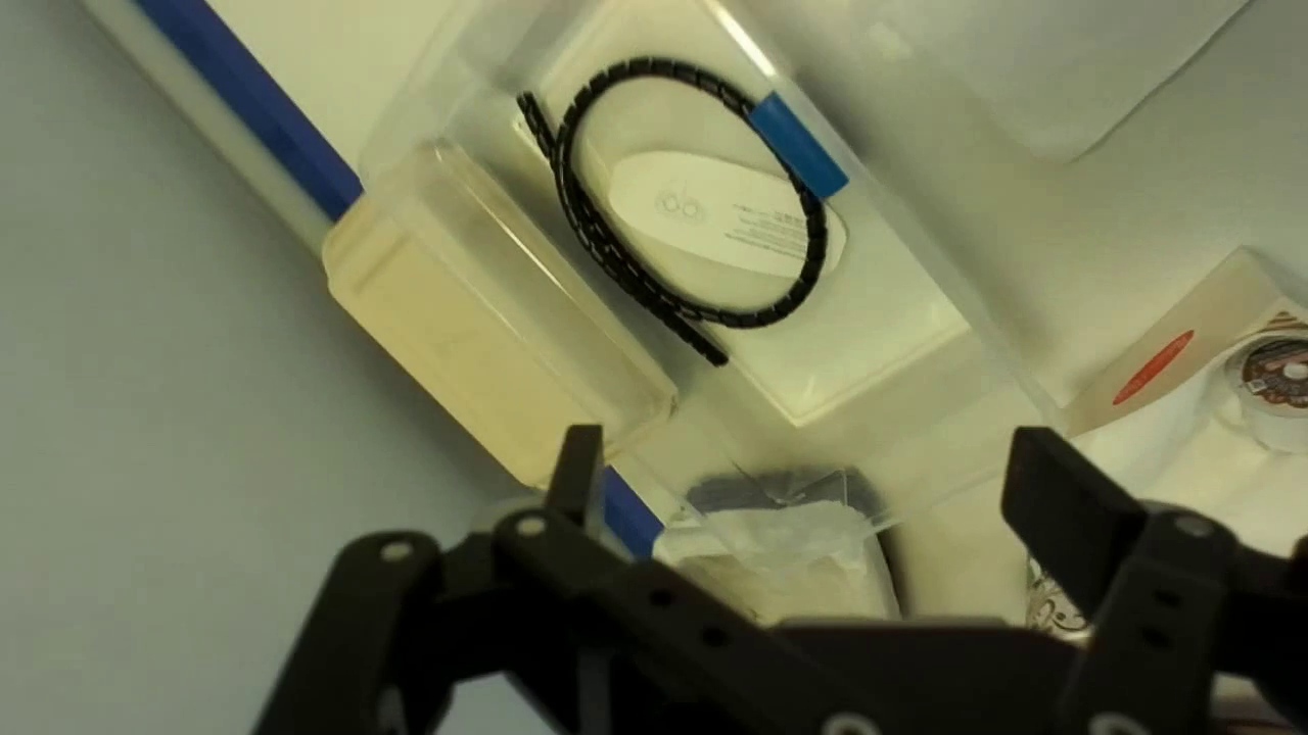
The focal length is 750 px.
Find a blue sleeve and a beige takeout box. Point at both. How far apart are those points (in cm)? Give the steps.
Blue sleeve: at (797, 145), depth ~ 39.9 cm
Beige takeout box: at (428, 337), depth ~ 47.8 cm
Difference across the image ~ 24.1 cm
Depth difference = 47.8 - 39.9 = 7.9 cm
Straight-line distance = sqrt(difference across the image**2 + depth difference**2) = sqrt(24.1**2 + 7.9**2) = 25.4 cm
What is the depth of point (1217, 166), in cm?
36.8
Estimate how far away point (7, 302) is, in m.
0.433
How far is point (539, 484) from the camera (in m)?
0.520
